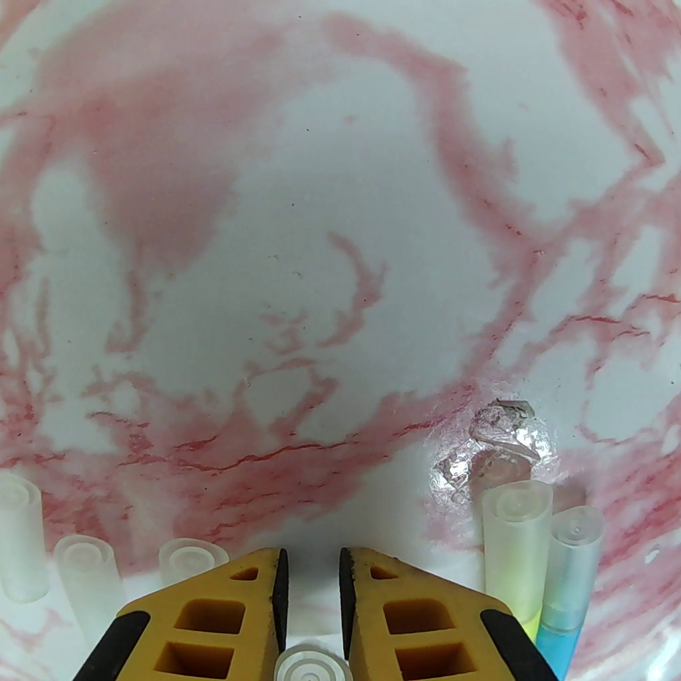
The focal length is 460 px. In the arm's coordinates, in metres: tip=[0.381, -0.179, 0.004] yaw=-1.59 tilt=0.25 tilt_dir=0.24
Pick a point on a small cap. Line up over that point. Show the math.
Small cap: pixel (183, 556)
Where the gripper would land: (287, 551)
Gap right in the image ≈ -0.024 m
Gap up in the image ≈ -0.002 m
Image right, in the arm's axes = (cos(yaw), sin(yaw)) = (cos(-1.59), sin(-1.59)) = (-0.019, -1.000)
Image up, in the arm's axes = (-sin(yaw), cos(yaw)) = (1.000, -0.019)
Move = gap right * image right + gap up * image up = -0.024 * (-0.019, -1.000) + (-0.002) * (1.000, -0.019) = (-0.002, 0.024) m
New position = tip + move = (0.381, -0.179) + (-0.002, 0.024) = (0.379, -0.155) m
Distance to move = sqrt((-0.002)^2 + 0.024^2) = 0.024 m
Lined up before the move (within 0.02 m)? 0.024 >= 0.02, so no
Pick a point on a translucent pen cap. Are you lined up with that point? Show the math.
Translucent pen cap: pixel (577, 528)
Where the gripper would land: (287, 551)
Gap right in the image ≈ 0.068 m
Gap up in the image ≈ 0.005 m
Image right, in the arm's axes = (cos(yaw), sin(yaw)) = (cos(-1.59), sin(-1.59)) = (-0.019, -1.000)
Image up, in the arm's axes = (-sin(yaw), cos(yaw)) = (1.000, -0.019)
Move = gap right * image right + gap up * image up = 0.068 * (-0.019, -1.000) + 0.005 * (1.000, -0.019) = (0.004, -0.068) m
New position = tip + move = (0.381, -0.179) + (0.004, -0.068) = (0.385, -0.247) m
Distance to move = sqrt(0.004^2 + (-0.068)^2) = 0.068 m
Lined up (within 0.02 m)? 0.068 >= 0.02, so no
